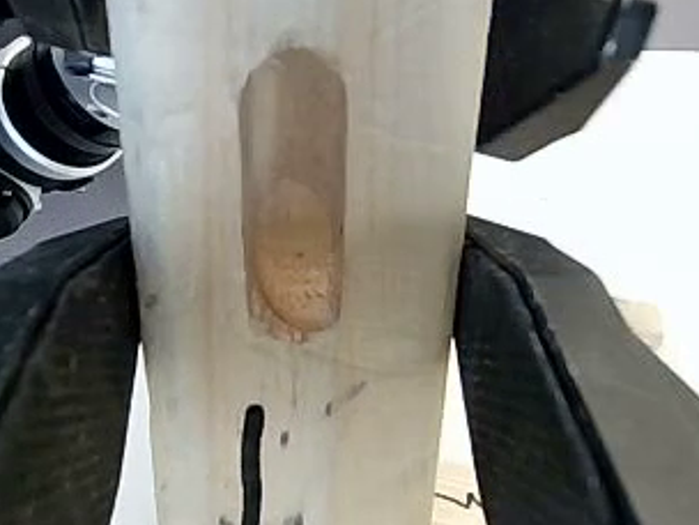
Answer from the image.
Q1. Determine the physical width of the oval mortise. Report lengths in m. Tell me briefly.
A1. About 0.011 m.

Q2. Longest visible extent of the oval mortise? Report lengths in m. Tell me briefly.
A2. 0.035 m.

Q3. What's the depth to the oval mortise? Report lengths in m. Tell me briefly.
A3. Looks like 0.078 m.

